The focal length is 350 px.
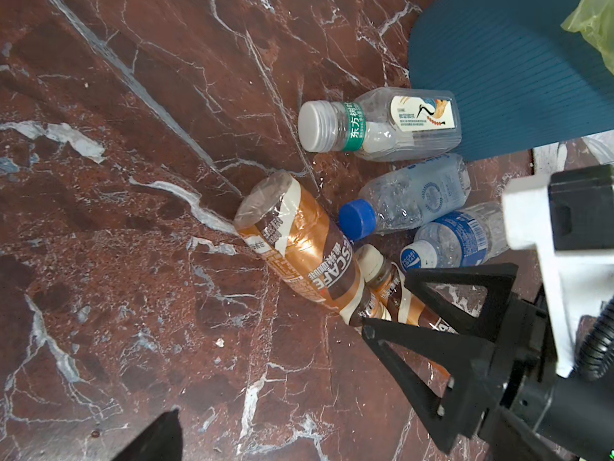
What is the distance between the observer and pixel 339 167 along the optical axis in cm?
34.2

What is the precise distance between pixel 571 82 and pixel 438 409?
11.08 inches

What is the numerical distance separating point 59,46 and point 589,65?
390 mm

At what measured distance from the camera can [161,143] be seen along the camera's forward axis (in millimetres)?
258

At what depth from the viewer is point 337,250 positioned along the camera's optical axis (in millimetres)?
255

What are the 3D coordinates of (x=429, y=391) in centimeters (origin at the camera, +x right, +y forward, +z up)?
(7.3, 19.9, -8.9)

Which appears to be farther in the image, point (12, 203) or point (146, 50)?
point (146, 50)

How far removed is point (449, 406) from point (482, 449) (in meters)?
0.318

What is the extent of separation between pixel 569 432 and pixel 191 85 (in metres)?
0.317

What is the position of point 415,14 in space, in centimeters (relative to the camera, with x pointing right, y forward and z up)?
(13.9, 43.4, 25.6)

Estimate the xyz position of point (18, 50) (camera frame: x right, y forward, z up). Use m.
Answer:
(-0.170, 0.223, 0.100)

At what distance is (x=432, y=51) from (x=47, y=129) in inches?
14.28

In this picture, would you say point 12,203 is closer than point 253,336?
Yes

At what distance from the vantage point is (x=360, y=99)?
31.6 centimetres

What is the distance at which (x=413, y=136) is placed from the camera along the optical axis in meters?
0.316

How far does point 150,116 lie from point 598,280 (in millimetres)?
284

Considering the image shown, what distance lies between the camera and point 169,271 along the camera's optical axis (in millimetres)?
252

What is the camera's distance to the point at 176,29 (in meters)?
0.274

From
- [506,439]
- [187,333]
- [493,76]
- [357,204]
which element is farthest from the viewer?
[493,76]

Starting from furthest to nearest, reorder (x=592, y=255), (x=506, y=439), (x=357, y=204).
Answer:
(x=357, y=204), (x=592, y=255), (x=506, y=439)

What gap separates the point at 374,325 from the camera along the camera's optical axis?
213 millimetres

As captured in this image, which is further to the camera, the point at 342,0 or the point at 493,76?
the point at 342,0

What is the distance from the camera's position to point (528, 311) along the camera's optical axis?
0.190 m
